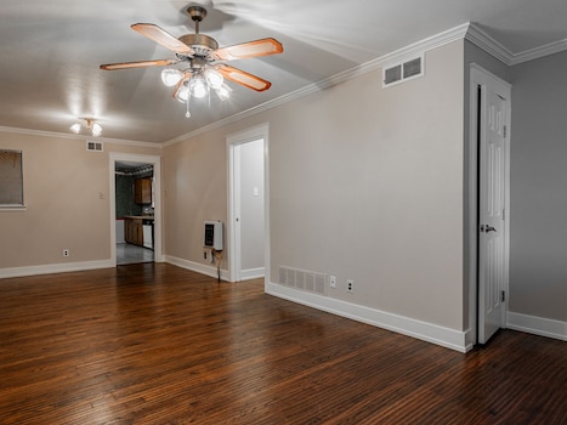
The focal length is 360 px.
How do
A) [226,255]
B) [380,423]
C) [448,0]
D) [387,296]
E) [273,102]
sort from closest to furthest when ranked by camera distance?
[380,423] < [448,0] < [387,296] < [273,102] < [226,255]

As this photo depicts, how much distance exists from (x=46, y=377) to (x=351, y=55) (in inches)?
140

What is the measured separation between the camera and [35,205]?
6.03 m

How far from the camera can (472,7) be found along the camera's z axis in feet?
8.50

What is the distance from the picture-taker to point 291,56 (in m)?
3.29

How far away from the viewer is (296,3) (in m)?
2.43

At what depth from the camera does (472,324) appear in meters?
3.08

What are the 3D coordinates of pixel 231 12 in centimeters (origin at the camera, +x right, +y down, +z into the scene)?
(-37, -139, 250)

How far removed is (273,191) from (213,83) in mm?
2232

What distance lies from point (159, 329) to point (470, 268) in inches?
111

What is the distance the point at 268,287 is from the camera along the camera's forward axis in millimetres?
4793

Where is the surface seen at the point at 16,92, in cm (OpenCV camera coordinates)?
(-315, -141, 403)

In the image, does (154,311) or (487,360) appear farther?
(154,311)

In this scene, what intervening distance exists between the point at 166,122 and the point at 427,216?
4.16m

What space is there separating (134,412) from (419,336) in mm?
2374

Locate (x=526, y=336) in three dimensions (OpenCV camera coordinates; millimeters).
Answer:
(2158, 1114, 3341)

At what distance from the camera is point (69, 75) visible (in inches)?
140

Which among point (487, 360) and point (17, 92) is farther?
point (17, 92)

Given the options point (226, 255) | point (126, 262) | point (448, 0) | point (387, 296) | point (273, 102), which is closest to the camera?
point (448, 0)

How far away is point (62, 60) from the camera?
10.4 feet

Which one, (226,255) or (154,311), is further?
(226,255)

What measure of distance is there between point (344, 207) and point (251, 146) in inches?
97.1

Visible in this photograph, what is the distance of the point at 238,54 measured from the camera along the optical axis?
2389mm
